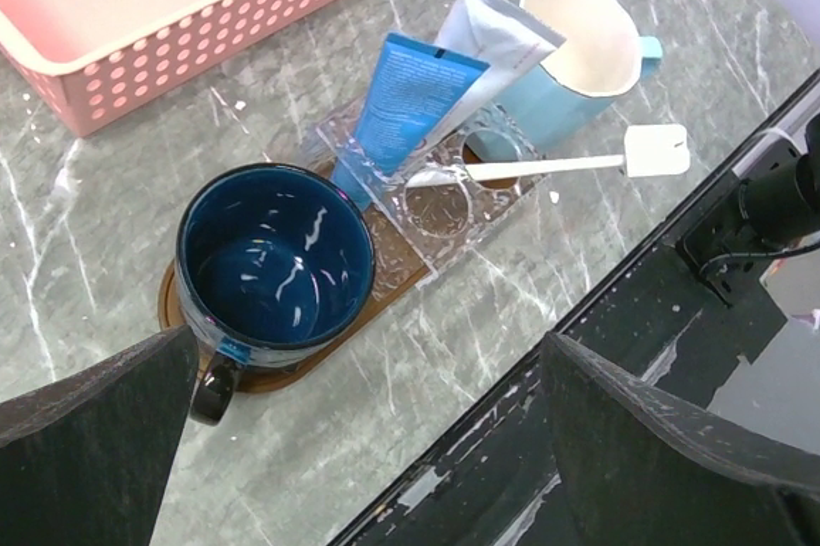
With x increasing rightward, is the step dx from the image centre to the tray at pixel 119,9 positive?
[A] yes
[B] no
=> B
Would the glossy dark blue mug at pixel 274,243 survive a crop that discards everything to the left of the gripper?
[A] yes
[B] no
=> B
